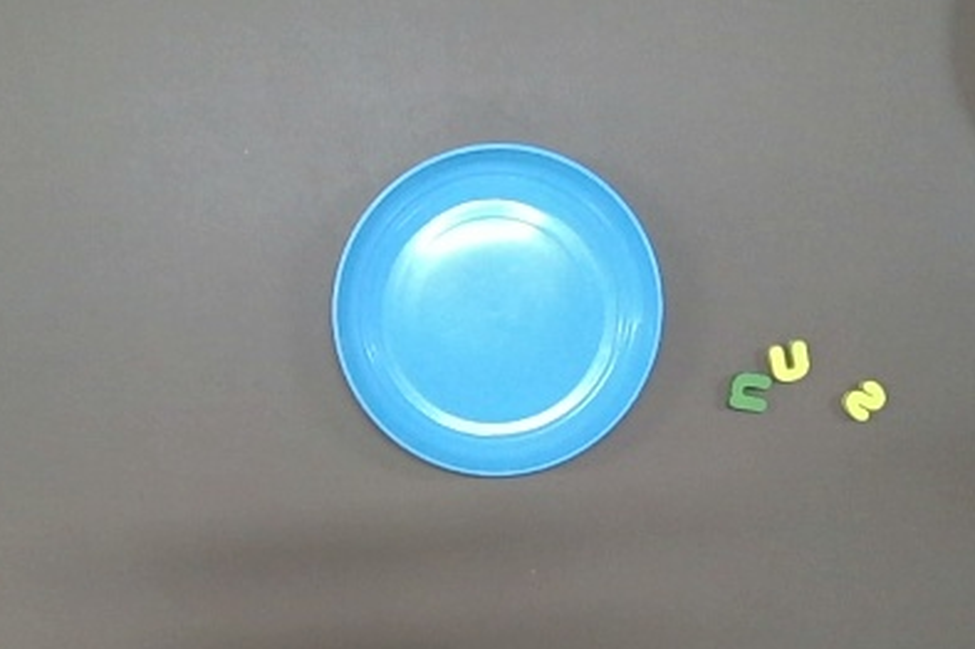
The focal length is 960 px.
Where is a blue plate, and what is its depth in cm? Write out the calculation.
Pixel: (496, 283)
Endpoints: (343, 361), (655, 257)
Size in pixels = √((655 − 343)² + (361 − 257)²) = 329 px
Real size ≈ 19.6 cm
Depth = focal length × real size / size in pixels = 960 × 19.6 / 329 = 57.2 cm
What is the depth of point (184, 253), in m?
0.588
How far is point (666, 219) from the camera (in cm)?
58.8
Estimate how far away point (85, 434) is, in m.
0.605
